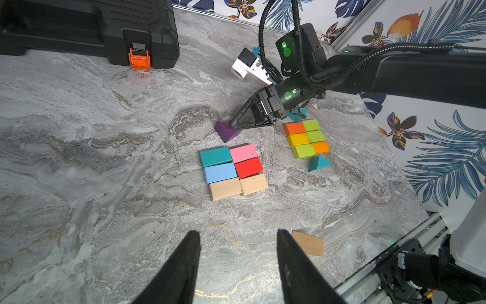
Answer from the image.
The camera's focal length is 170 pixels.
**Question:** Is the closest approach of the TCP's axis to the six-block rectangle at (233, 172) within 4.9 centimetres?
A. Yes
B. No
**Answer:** B

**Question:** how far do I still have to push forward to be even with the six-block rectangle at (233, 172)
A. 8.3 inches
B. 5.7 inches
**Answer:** A

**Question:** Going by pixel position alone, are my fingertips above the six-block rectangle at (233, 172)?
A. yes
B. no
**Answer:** B

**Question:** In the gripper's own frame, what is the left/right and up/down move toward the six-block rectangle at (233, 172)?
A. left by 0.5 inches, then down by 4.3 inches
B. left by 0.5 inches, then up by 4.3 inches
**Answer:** A

